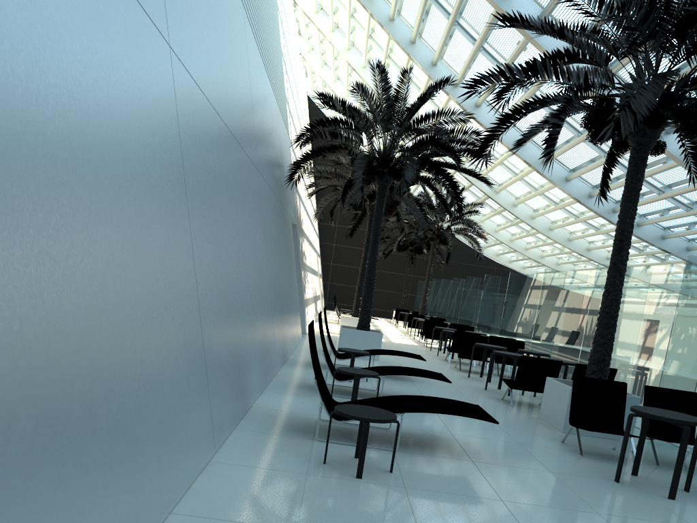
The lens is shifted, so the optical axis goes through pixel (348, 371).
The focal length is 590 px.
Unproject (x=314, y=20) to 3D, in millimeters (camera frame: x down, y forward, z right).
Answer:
(-14493, 24500, -1391)

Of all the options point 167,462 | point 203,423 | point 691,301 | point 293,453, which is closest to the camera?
point 167,462

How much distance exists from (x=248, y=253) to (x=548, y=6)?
948 centimetres

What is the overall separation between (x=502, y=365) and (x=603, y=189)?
3659 mm

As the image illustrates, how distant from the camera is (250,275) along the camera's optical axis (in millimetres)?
7878

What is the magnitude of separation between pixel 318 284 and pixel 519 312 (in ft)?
54.2

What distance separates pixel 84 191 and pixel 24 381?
111cm

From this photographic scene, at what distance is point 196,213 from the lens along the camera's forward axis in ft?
16.6

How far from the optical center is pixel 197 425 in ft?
15.0

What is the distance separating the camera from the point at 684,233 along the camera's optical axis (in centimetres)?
1862

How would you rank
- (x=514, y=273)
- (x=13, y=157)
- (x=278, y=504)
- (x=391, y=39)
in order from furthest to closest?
(x=391, y=39) > (x=514, y=273) > (x=278, y=504) > (x=13, y=157)

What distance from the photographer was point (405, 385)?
1058 cm

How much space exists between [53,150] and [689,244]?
21.8m

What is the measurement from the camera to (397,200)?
1945 cm

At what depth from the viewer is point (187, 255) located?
4.67 m

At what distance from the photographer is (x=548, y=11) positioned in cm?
1262

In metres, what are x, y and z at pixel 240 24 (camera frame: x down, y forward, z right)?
(-5.17, 8.82, -1.60)

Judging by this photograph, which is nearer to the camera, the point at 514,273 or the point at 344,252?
the point at 514,273

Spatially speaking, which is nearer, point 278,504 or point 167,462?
point 167,462

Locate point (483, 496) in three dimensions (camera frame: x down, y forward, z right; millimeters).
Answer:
(1046, 4978, 1133)

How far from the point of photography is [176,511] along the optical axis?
3796 mm

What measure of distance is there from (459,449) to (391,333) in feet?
59.7

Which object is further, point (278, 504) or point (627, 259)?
point (627, 259)
